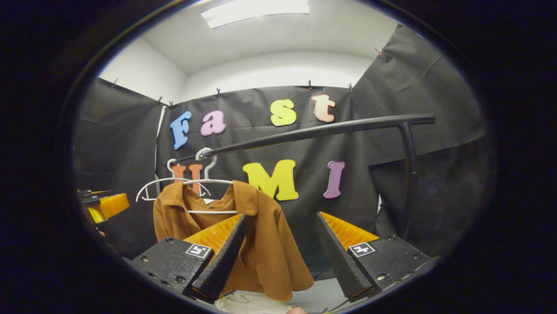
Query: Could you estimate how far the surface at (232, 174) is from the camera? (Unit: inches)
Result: Looks like 35.8 in.
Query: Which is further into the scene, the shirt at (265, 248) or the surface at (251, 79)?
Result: It's the surface at (251, 79).
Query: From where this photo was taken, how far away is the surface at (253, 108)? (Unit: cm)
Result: About 103.2 cm from the camera.
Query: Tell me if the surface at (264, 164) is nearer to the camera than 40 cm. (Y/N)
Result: N
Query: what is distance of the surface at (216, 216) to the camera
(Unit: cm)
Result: Its depth is about 31.5 cm.
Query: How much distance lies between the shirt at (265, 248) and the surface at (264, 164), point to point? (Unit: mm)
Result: Close to 675 mm.
